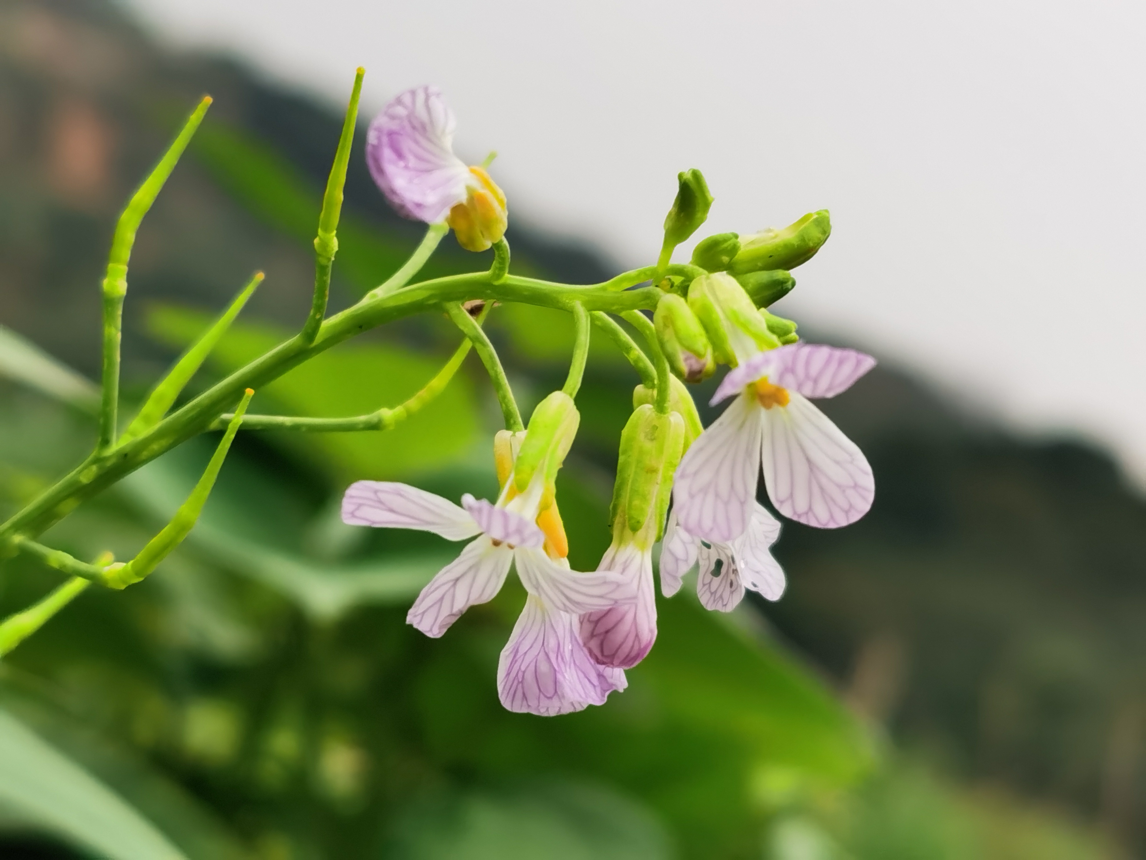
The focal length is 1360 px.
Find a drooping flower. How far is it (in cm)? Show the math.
Position in the image: (485, 569)
Opposite edges: (391, 482), (606, 695)
Size in pixels = √((606 - 391)² + (695 - 482)²) = 303 px
True size ≈ 2.3 cm
Depth = focal length · true size / size in pixels = 1360 · 2.3 / 303 = 10.3 cm
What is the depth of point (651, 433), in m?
0.10
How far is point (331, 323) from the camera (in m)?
0.10
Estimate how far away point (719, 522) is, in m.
0.10
